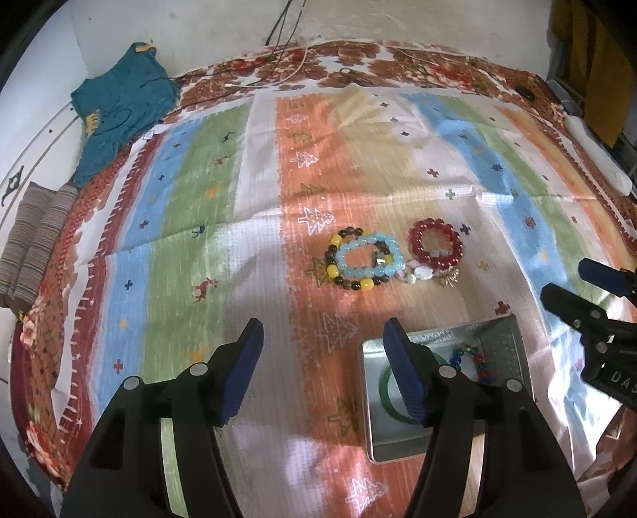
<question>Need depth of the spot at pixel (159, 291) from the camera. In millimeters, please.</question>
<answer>249 millimeters</answer>
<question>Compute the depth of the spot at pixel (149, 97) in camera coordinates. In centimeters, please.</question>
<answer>48.5 centimeters</answer>
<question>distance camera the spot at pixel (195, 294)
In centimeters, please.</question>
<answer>24.6 centimeters</answer>
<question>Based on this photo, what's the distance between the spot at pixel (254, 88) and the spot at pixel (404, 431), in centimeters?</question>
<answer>76.2 centimeters</answer>
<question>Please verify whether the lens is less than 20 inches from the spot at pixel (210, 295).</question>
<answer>yes</answer>
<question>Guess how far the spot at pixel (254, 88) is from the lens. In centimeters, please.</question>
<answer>52.4 centimeters</answer>
